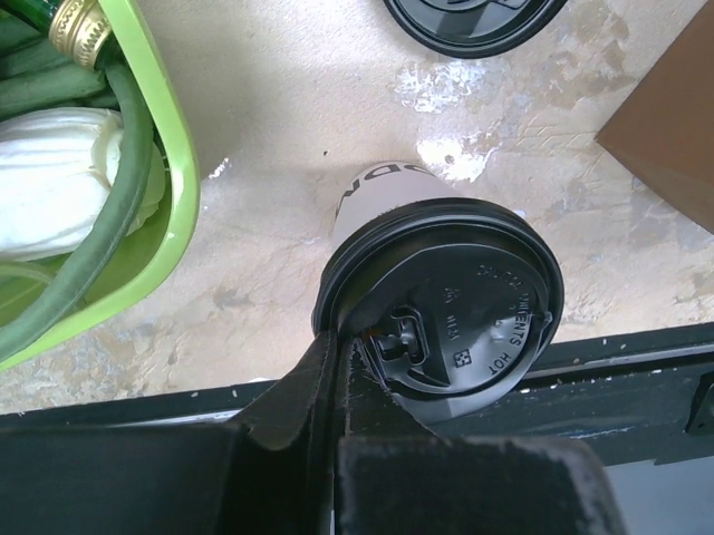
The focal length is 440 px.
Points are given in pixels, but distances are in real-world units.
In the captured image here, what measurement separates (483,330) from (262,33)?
16.3 centimetres

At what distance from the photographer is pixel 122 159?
149mm

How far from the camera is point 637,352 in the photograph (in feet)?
1.122

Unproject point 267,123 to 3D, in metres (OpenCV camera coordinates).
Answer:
(-0.049, -0.074, 0.217)

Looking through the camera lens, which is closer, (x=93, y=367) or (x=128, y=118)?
(x=128, y=118)

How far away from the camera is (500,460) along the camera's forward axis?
32mm

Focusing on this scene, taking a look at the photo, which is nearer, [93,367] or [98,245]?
[98,245]

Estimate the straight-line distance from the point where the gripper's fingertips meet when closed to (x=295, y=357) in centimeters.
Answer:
15.6

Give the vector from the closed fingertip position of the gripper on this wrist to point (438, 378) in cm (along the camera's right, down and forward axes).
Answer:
(3.5, 1.4, 0.7)

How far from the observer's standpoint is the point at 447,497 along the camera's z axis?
3.0cm

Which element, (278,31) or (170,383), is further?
(170,383)

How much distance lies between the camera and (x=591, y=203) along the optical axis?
267 millimetres

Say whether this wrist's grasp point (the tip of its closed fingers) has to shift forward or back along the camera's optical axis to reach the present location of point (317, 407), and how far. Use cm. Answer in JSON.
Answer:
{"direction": "back", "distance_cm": 6.4}

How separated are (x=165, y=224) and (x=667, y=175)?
226 millimetres

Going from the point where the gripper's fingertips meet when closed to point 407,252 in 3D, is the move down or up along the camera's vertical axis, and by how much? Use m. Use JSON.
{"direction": "up", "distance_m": 0.030}

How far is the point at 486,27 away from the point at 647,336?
0.875ft

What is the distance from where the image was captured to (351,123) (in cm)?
22.3

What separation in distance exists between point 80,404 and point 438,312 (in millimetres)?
271

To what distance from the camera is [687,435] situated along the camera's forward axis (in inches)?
15.59

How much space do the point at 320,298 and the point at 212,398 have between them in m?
0.201

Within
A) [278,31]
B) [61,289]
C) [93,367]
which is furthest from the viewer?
[93,367]

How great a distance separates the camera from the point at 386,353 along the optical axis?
0.481 feet

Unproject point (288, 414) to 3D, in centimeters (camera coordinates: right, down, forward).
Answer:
(-1.4, 2.6, 8.0)

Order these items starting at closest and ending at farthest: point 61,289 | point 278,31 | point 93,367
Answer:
point 61,289 < point 278,31 < point 93,367

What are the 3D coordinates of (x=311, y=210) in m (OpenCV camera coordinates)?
(-0.029, -0.034, 0.244)

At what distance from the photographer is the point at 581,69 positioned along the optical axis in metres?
0.226

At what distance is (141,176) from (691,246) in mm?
336
